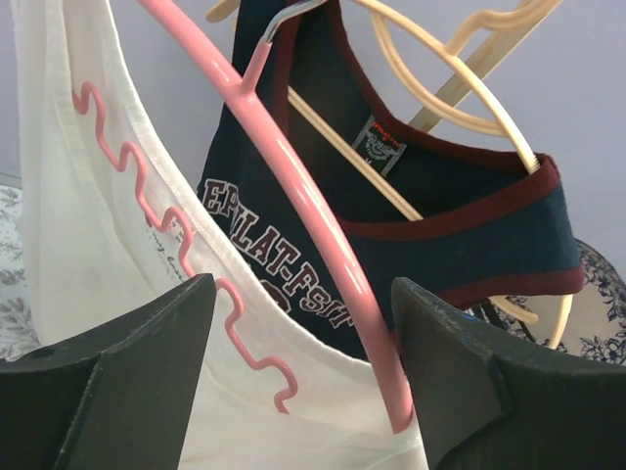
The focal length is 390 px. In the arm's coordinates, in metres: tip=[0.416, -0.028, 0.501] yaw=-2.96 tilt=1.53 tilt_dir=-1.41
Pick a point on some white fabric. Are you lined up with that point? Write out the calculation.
White fabric: at (96, 264)
Where the gripper would land if lowered vertically: (301, 284)
Gap right in the picture ≈ -0.089 m
Gap up in the picture ≈ 0.090 m
Picture right, in the arm's axes = (cos(yaw), sin(yaw)) = (cos(-2.96), sin(-2.96)) = (-0.984, -0.181)
Picture up, in the arm's axes = (-sin(yaw), cos(yaw)) = (0.181, -0.984)
Move = gap right × picture right + gap up × picture up = -0.089 × (-0.984, -0.181) + 0.090 × (0.181, -0.984) = (0.104, -0.072) m
Target = tip + move = (0.416, -0.028) + (0.104, -0.072) = (0.520, -0.100) m
Distance to move = √(0.104² + (-0.072)²) = 0.126 m
Lined up (within 0.02 m)? 0.126 ≥ 0.02, so no
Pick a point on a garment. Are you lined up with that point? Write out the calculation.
Garment: at (494, 234)
Where the gripper would land if lowered vertically: (301, 284)
Gap right in the picture ≈ 0.162 m
Gap up in the picture ≈ 0.094 m
Picture right, in the arm's axes = (cos(yaw), sin(yaw)) = (cos(-2.96), sin(-2.96)) = (-0.984, -0.181)
Picture up, in the arm's axes = (-sin(yaw), cos(yaw)) = (0.181, -0.984)
Move = gap right × picture right + gap up × picture up = 0.162 × (-0.984, -0.181) + 0.094 × (0.181, -0.984) = (-0.142, -0.122) m
Target = tip + move = (0.416, -0.028) + (-0.142, -0.122) = (0.274, -0.150) m
Distance to move = √((-0.142)² + (-0.122)²) = 0.187 m
Lined up (within 0.02 m)? 0.187 ≥ 0.02, so no
